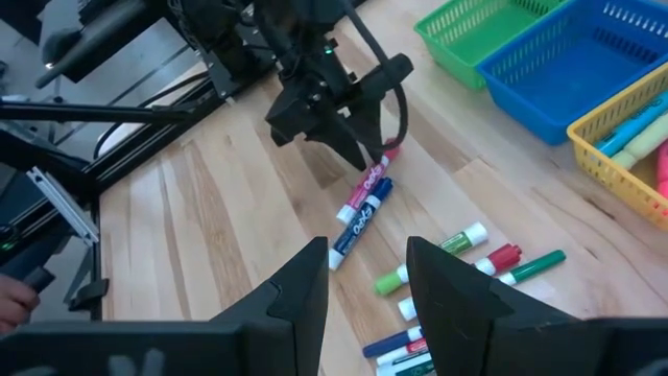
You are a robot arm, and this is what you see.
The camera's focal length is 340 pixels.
> The green-capped marker located at column 550, row 260, left or right of the fingertips, and how much?
right by 6.9 inches
> Report fingertip-to-yellow bin located at column 631, row 184 range.
10.5 inches
> how far should the hand go to the side and up or down to be in front of the blue bin located at column 595, row 46
right by 11.0 inches, up by 2.9 inches
> My camera shows the green-capped marker located at column 550, row 260; should I move up or down in this frame to point straight at it?
down
> Are my fingertips within 8 inches of the blue dry-erase marker located at column 347, row 240?
no
